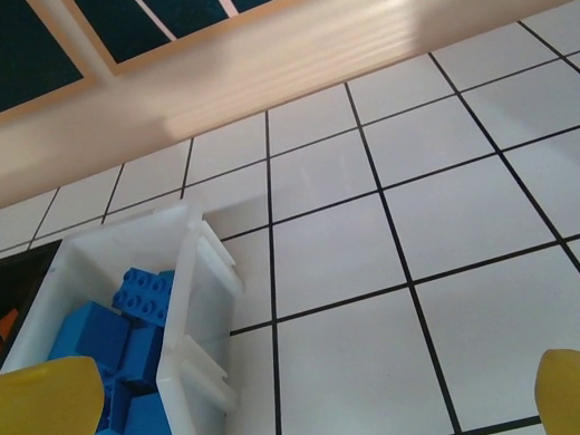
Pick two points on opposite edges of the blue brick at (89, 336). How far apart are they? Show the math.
Real size ≈ 4.3 cm
Edges: (60, 327), (123, 348)
Size in pixels = √((123 − 60)² + (348 − 327)²) = 66 px
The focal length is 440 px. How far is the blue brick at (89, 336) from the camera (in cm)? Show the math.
Depth = focal length × real size ÷ size in pixels = 440 × 4.3 ÷ 66 = 28.7 cm
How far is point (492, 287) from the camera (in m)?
0.278
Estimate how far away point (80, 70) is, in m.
0.493
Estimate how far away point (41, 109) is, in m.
0.520
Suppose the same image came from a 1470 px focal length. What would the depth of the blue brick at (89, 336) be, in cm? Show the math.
Depth = focal length × real size ÷ size in pixels = 1470 × 4.3 ÷ 66 = 95.8 cm
